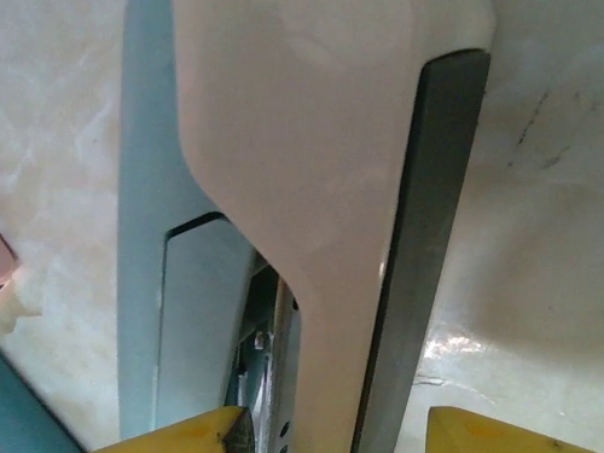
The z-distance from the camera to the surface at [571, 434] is 10 centimeters.
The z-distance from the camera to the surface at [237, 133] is 6 centimeters.
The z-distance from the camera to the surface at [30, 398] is 20 centimeters.
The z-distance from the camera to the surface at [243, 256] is 8 centimeters.
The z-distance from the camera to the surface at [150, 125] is 8 centimeters.
